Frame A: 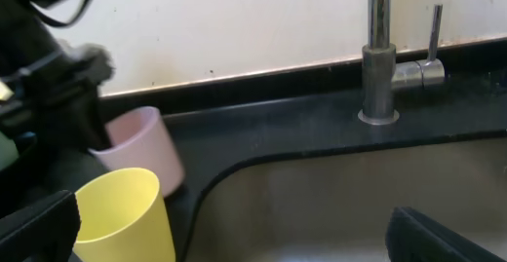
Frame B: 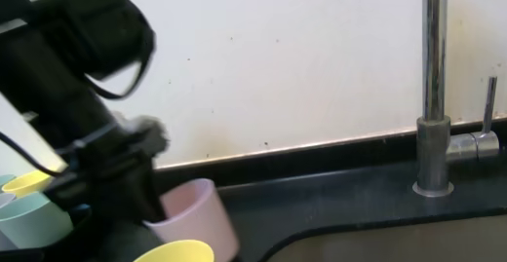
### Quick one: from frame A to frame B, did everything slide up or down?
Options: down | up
down

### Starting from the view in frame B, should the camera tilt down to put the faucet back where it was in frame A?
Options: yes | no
yes

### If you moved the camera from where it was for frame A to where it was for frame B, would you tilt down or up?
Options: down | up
up

